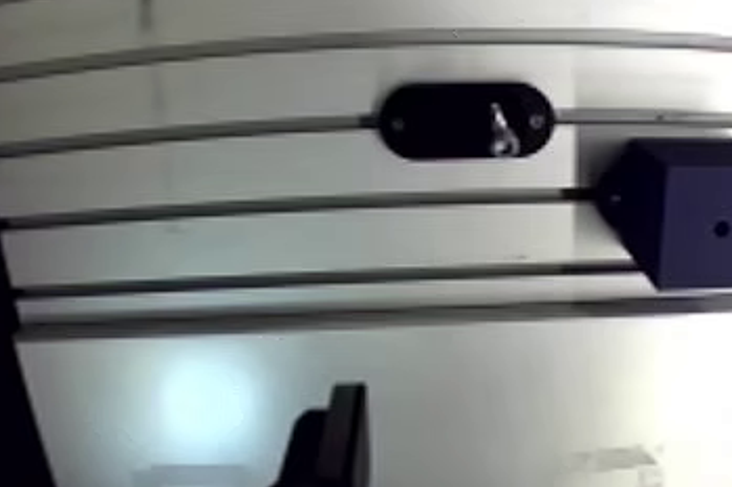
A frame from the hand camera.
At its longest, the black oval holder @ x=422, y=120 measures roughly 10.9 cm.
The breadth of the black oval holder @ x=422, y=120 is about 4.5 cm.
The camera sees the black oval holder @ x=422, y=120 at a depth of 45.6 cm.
